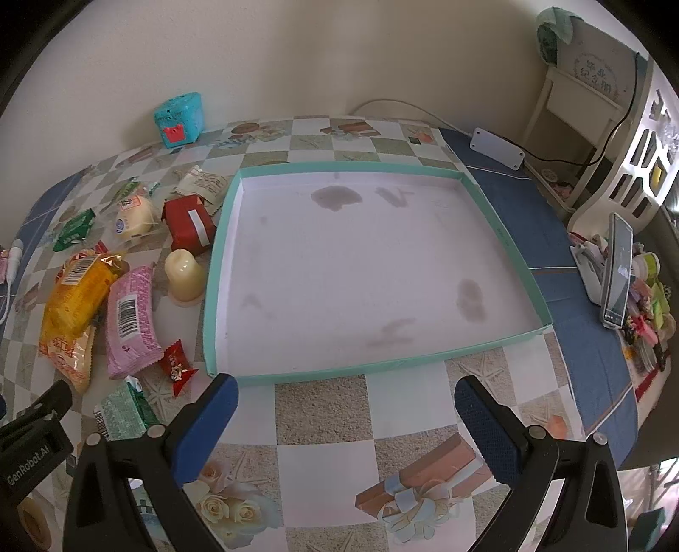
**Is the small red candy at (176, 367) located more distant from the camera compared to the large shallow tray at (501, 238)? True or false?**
False

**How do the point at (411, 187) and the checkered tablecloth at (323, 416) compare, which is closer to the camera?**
It's the checkered tablecloth at (323, 416).

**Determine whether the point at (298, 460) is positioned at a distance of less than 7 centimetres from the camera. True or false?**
False

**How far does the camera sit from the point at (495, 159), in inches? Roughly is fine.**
Around 17 inches.

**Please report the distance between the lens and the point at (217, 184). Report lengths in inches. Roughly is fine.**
The point at (217, 184) sits about 11 inches away.

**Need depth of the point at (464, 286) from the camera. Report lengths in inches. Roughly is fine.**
I'd say 9 inches.

